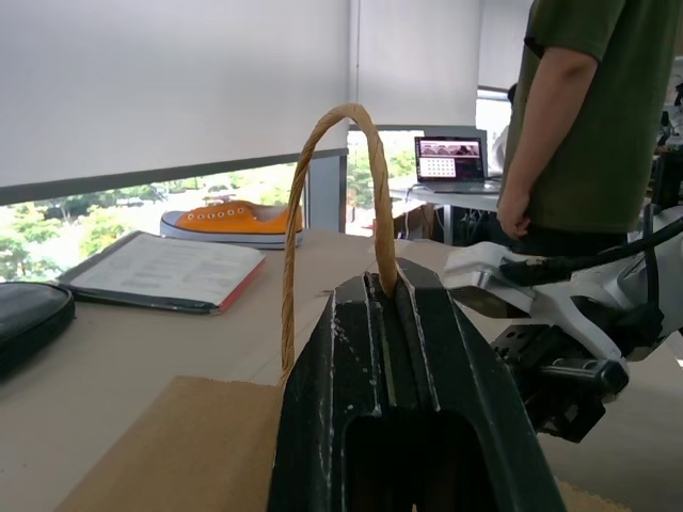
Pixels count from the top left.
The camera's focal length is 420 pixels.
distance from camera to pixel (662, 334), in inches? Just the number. 9.7
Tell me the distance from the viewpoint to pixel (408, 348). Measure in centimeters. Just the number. 6.7
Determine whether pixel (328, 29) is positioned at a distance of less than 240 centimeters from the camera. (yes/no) Yes
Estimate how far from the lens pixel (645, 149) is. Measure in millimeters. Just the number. 851
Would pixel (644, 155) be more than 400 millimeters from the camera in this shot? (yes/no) Yes
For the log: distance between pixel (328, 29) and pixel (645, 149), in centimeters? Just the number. 95.4
